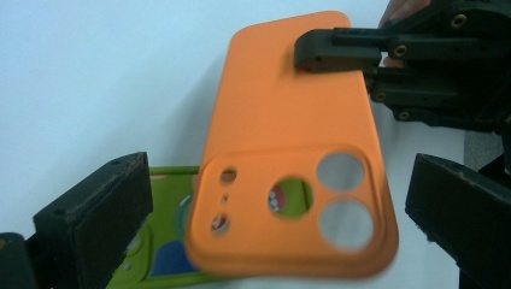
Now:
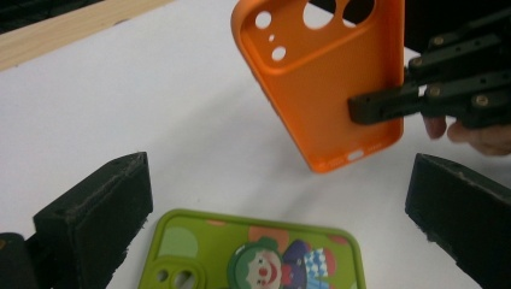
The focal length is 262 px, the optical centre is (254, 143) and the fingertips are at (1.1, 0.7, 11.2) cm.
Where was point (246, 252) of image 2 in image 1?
[191, 201]
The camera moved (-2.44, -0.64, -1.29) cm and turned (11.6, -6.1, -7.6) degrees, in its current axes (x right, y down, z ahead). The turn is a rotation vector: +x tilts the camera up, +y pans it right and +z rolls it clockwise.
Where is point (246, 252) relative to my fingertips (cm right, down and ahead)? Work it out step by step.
In image 1: (191, 201)
Lens distortion: small
With the camera's turn undone = (191, 201) rotated by (-11.6, 6.1, 7.6) degrees = (206, 250)
Shift in x = 206 − 246 = -40 px
Pixels from centre = 206 − 254 = -48 px
Depth = (focal length × move right − pixels from centre × move ahead) / shift = (262 × (-2.44) − (-48) × (-1.29)) / (-40) = (-639.28 − 61.92) / (-40) = -701.2 / (-40) = 17.5 cm
Right of the camera = (x − centre x) × depth / focal length = (246 − 254) × 17.5 / 262 = -0.5 cm
Down from the camera = (y − centre y) × depth / focal length = (252 − 143) × 17.5 / 262 = 7.3 cm
Offset = (right, down, depth) − fingertips = (-0.5, 7.3, 17.5) − (1.1, 0.7, 11.2) = (-1.6, 6.6, 6.3) cm
Between the fingers? no
